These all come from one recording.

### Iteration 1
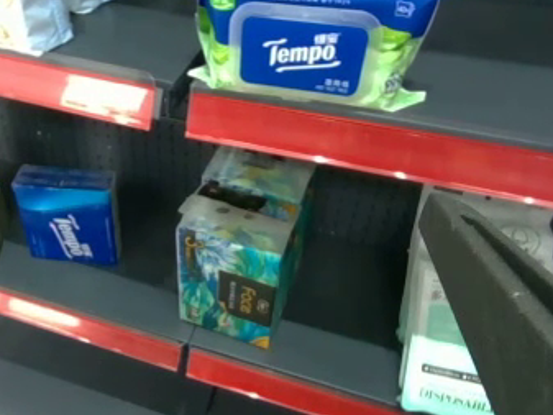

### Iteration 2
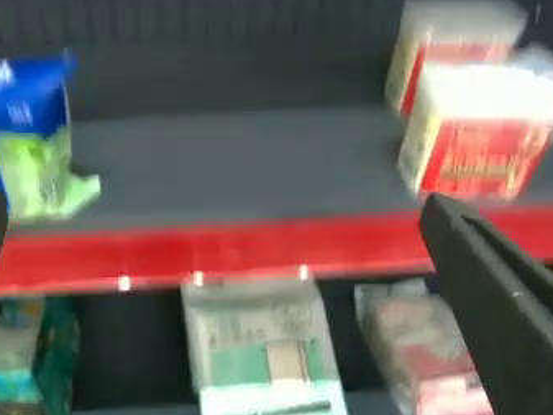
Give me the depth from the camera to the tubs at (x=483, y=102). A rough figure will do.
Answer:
approx. 374 mm
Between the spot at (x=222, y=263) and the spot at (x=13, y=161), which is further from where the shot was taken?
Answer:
the spot at (x=222, y=263)
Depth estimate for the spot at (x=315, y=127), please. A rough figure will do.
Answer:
approx. 474 mm
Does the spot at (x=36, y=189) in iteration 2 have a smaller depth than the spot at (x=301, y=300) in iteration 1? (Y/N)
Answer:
Y
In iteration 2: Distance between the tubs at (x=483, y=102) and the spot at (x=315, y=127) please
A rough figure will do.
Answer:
approx. 140 mm
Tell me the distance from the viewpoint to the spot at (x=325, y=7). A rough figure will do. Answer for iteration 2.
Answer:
approx. 602 mm
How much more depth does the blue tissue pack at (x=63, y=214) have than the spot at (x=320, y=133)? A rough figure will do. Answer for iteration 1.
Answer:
approx. 288 mm
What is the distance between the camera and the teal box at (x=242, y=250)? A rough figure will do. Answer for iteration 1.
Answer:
approx. 625 mm
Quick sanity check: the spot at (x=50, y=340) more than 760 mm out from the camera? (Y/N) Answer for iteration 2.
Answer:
N
